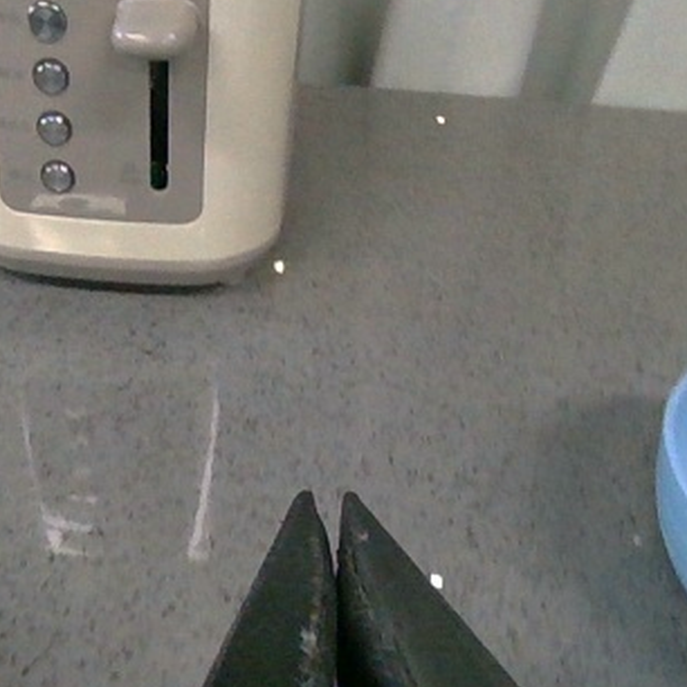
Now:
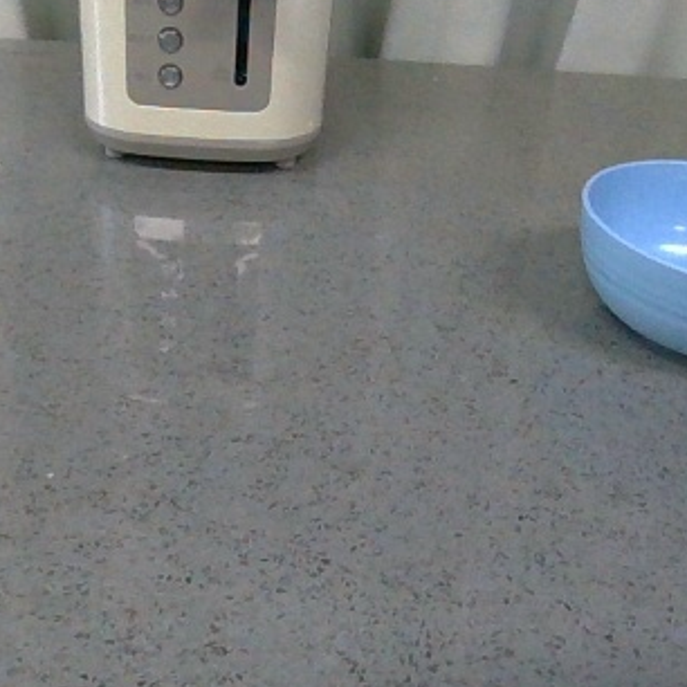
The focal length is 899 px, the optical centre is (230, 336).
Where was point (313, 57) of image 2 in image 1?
[264, 147]
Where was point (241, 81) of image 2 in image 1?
[160, 185]
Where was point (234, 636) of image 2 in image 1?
out of view
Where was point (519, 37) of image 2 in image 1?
[546, 59]
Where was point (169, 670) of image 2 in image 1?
out of view
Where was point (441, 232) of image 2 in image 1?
[442, 411]
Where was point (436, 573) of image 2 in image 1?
out of view
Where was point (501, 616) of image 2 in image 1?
out of view
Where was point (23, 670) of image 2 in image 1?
out of view
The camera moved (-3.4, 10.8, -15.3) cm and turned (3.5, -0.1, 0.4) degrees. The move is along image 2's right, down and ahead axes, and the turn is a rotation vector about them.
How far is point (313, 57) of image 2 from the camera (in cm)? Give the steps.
In image 1: (264, 147)
Lens distortion: small
Without the rotation = (264, 147) rotated by (-3.5, 0.1, -0.4) degrees = (264, 203)
Parallax in y = 203 - 57 = 146 px
Pixels from centre = 203 - 336 = -133 px
Depth = (focal length · move down - pixels from centre · move ahead) / parallax = (899 · 10.8 - (-133) · (-15.3)) / 146 = (9709.2 - 2034.9) / 146 = 7674.3 / 146 = 52.6 cm
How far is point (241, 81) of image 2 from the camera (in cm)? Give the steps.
In image 1: (160, 185)
Lens distortion: small
Without the rotation = (160, 185) rotated by (-3.5, 0.1, -0.4) degrees = (161, 241)
Parallax in y = 241 - 81 = 160 px
Pixels from centre = 241 - 336 = -95 px
Depth = (focal length · move down - pixels from centre · move ahead) / parallax = (899 · 10.8 - (-95) · (-15.3)) / 160 = (9709.2 - 1453.5) / 160 = 8255.7 / 160 = 51.6 cm
